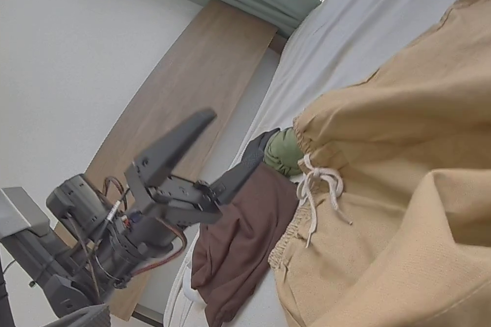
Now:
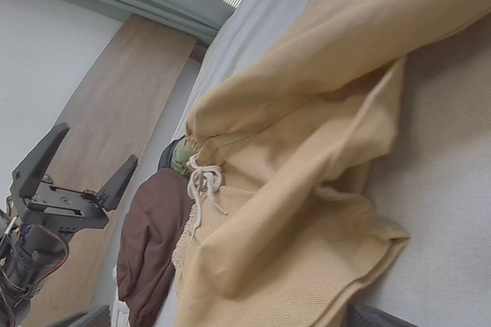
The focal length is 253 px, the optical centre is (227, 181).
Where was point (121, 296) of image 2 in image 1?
[194, 285]
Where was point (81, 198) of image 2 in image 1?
[193, 189]
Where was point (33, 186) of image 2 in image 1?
[163, 176]
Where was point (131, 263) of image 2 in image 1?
[212, 253]
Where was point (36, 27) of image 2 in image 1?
[114, 5]
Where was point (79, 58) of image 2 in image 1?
[157, 38]
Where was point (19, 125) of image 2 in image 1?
[94, 100]
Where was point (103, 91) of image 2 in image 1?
[181, 74]
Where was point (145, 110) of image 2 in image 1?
[223, 97]
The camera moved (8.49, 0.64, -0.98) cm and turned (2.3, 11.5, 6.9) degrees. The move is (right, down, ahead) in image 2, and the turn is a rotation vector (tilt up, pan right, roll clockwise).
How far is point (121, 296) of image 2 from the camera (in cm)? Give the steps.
In image 1: (194, 285)
Lens distortion: too large to triangulate
Estimated depth ≈ 47.4 cm
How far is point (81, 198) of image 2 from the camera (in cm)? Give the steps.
In image 1: (193, 189)
Lens distortion: too large to triangulate
Estimated depth ≈ 26.6 cm
